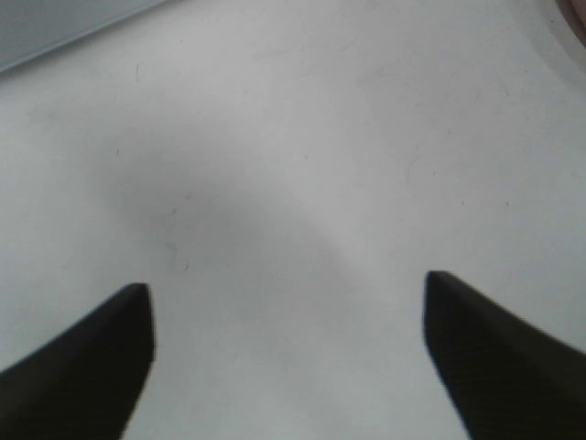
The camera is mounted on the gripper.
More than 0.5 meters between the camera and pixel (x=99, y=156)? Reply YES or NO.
NO
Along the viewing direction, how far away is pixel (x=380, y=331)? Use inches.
9.8 inches
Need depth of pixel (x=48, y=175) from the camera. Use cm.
22.4 centimeters
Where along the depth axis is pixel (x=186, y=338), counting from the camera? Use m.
0.221 meters
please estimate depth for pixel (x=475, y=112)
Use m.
0.307 meters
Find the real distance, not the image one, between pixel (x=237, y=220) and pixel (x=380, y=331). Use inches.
3.9 inches
